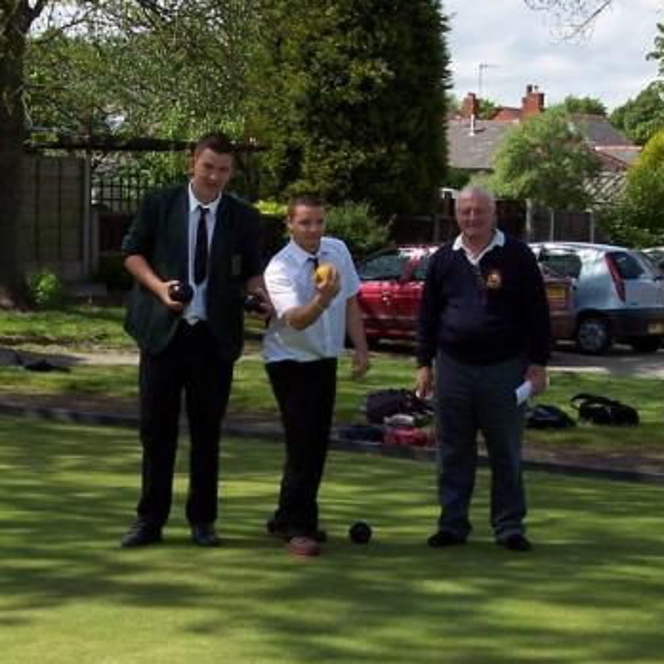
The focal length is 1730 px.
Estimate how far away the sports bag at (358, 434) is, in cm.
1388.3
